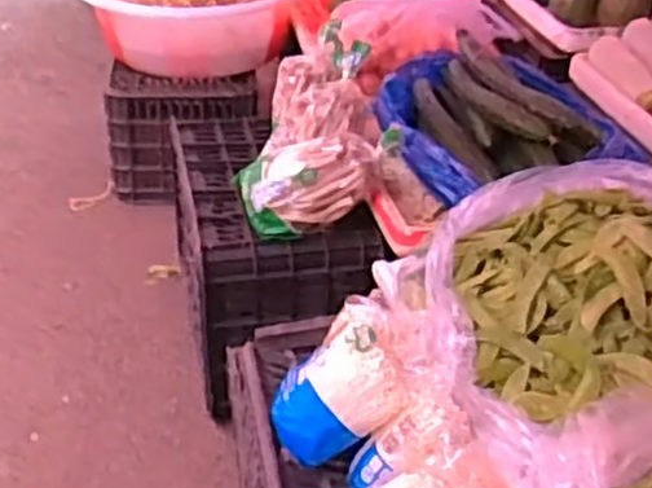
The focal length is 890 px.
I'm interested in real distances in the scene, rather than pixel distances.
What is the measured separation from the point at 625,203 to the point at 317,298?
1.719ft

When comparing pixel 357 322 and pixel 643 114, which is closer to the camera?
pixel 357 322

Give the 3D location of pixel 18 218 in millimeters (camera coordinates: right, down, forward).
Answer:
(-676, -56, 1963)

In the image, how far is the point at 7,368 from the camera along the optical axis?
1524 mm

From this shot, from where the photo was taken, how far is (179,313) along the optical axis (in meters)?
1.677

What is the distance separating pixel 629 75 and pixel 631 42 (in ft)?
0.290

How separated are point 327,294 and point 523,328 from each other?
460mm

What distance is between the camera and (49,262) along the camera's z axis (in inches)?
71.22

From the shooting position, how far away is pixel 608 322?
0.906 metres

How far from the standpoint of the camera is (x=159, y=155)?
1.882m

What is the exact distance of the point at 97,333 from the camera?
162.8 cm

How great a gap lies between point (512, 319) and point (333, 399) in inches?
8.66

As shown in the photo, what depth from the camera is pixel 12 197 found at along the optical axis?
2040mm

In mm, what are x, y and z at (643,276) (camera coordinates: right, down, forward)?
(323, 33, 911)

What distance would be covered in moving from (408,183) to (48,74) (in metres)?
1.672

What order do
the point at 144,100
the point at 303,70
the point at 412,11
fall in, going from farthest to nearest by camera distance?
the point at 144,100 > the point at 412,11 > the point at 303,70

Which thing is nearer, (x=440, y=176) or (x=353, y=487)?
(x=353, y=487)

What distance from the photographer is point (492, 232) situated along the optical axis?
3.606 ft

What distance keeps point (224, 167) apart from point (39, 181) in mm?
775

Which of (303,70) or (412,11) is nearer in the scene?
(303,70)

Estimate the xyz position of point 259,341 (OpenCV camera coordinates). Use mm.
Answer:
(-84, 122, 1116)

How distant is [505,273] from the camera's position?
1030 millimetres

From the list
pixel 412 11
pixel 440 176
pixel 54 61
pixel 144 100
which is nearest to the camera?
pixel 440 176
